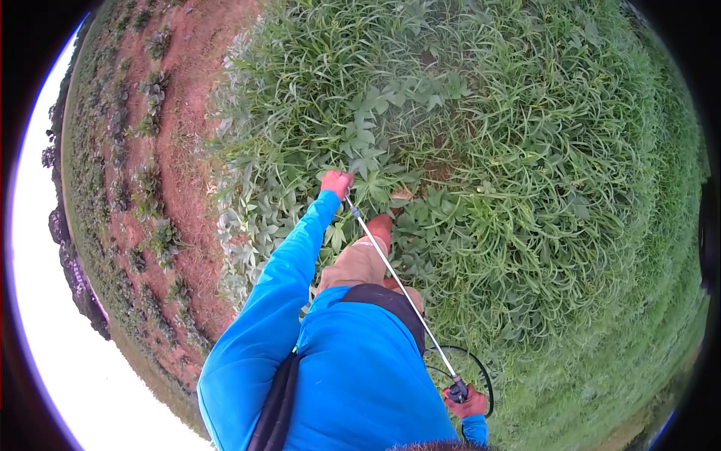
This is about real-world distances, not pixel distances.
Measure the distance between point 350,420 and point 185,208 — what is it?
209.4 cm

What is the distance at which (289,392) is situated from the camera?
179 mm

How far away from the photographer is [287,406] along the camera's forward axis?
0.527 ft

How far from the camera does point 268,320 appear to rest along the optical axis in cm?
26.9

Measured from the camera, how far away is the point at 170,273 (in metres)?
1.84

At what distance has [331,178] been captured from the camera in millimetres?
539

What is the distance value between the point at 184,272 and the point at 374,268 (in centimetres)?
218.3

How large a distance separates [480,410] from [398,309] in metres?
0.39

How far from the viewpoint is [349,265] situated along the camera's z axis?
0.61 meters

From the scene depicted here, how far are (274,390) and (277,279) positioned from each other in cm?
23.4

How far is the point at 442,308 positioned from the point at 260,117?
1.21m

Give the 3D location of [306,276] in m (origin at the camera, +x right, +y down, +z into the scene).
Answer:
(-0.117, 0.080, 0.440)

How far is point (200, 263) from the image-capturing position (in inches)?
68.65

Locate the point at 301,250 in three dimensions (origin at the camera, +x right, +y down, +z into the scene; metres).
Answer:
(-0.126, 0.028, 0.446)

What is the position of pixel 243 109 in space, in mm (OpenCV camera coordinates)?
(-513, -530, 759)

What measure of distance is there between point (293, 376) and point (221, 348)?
8.4 centimetres

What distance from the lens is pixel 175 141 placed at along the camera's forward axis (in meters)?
1.27

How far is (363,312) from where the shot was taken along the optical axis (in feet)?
1.51

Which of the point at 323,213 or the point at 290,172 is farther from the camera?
the point at 290,172
